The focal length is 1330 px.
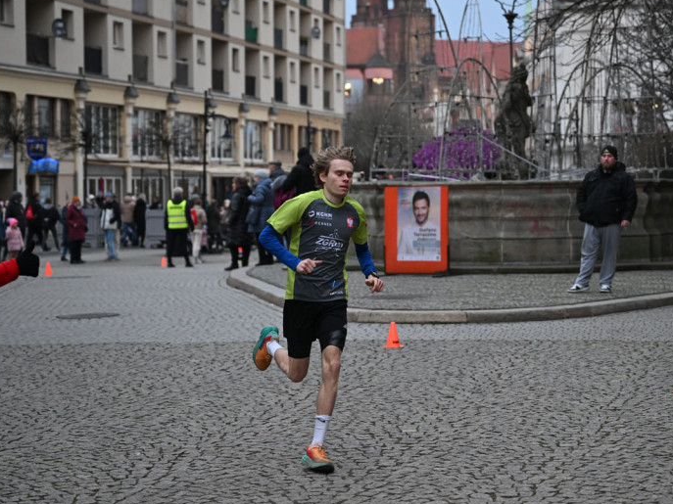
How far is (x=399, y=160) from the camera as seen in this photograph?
28626mm

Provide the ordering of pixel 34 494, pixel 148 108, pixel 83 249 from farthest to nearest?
pixel 148 108, pixel 83 249, pixel 34 494

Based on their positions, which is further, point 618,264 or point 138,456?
point 618,264

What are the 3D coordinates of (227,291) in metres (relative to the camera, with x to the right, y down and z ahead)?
(-1.73, 0.63, 21.23)

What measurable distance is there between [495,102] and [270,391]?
19136mm

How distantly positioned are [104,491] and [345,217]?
2.12 m

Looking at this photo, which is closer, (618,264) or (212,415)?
(212,415)

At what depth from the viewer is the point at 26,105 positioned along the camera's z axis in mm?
47571

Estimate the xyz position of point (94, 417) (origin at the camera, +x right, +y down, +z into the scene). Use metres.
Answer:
(-1.65, 1.13, 9.09)

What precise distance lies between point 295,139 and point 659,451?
69.9 meters

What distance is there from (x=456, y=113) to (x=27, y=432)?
18.2m

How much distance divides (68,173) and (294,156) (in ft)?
81.0

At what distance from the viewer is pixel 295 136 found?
76.8 m

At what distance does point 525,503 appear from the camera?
628 centimetres

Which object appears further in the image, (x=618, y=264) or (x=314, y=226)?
(x=618, y=264)

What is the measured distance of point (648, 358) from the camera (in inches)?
459

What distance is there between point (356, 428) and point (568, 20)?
1618 cm

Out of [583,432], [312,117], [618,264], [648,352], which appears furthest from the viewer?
[312,117]

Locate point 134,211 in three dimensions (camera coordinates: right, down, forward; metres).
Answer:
(-6.37, -1.26, 42.27)

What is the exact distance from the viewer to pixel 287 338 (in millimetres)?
7723

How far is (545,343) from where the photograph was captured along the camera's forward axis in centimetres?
1288

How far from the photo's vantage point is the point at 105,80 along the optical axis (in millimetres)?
55242

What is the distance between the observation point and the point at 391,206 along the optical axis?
21533 millimetres
